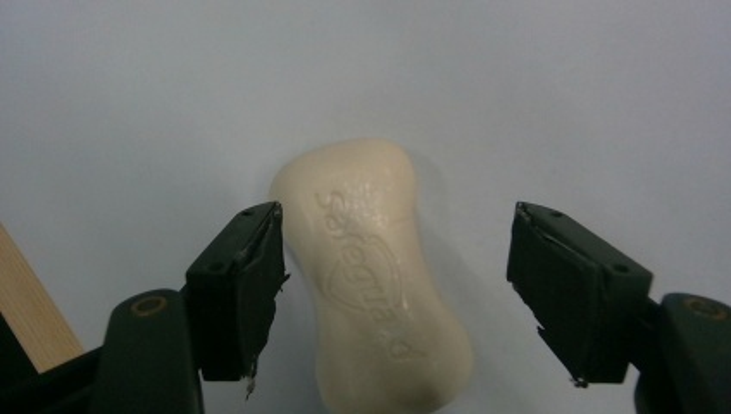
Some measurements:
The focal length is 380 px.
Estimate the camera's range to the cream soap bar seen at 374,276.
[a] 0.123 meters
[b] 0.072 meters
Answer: [a] 0.123 meters
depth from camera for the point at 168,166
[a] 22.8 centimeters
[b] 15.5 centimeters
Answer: [b] 15.5 centimeters
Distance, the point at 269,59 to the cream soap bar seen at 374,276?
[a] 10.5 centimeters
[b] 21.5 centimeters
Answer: [a] 10.5 centimeters
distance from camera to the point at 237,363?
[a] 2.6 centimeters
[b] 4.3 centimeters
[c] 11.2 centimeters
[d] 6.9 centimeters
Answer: [d] 6.9 centimeters
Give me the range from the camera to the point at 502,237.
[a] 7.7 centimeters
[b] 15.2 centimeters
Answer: [b] 15.2 centimeters
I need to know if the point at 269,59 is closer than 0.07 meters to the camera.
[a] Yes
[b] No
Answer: [b] No
